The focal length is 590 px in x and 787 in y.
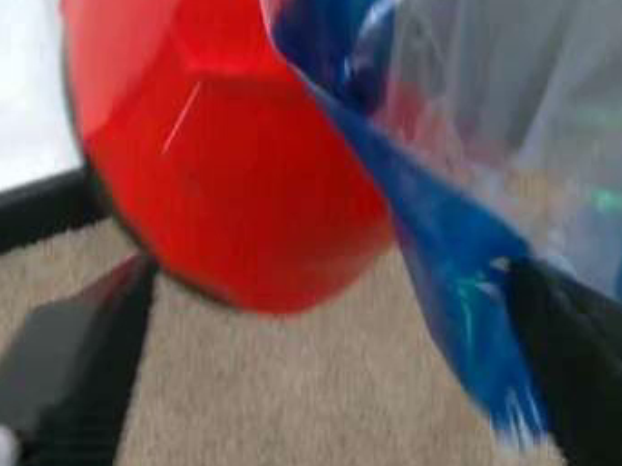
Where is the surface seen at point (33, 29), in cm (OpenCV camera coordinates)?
(-20.5, -11.2, 43.5)

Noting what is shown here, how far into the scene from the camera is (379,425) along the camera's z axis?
1.653ft

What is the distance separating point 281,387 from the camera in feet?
1.652

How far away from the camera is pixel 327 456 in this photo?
0.479 metres

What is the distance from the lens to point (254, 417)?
48.3cm

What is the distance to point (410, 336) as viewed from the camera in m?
0.558

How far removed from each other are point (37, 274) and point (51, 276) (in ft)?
0.042

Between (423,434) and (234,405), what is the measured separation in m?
0.164

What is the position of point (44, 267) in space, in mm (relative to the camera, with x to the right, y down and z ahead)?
(-241, 24, 523)

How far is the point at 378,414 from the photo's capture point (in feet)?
1.667

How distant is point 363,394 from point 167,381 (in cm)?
17.0

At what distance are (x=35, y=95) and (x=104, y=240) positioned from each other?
4.88 inches

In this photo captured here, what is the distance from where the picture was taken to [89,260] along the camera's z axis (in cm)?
53.5

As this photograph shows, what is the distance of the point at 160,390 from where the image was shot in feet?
1.576
